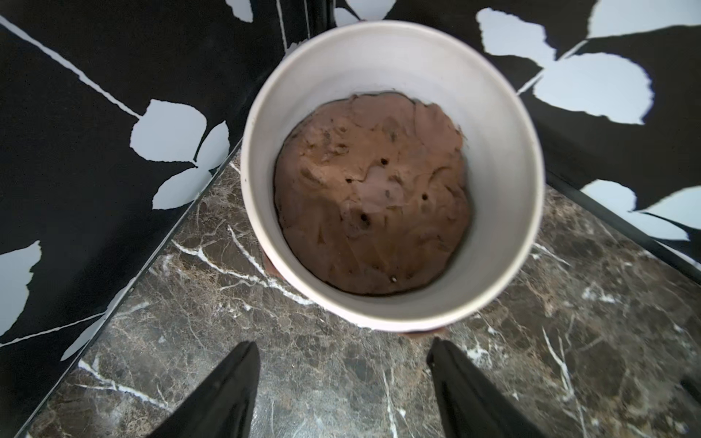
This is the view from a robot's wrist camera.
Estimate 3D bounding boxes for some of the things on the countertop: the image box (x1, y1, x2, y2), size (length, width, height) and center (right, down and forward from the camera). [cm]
- white round pot: [241, 20, 544, 332], [19.8, 19.6, 17.5], [2.5, -2.4, 24.8] cm

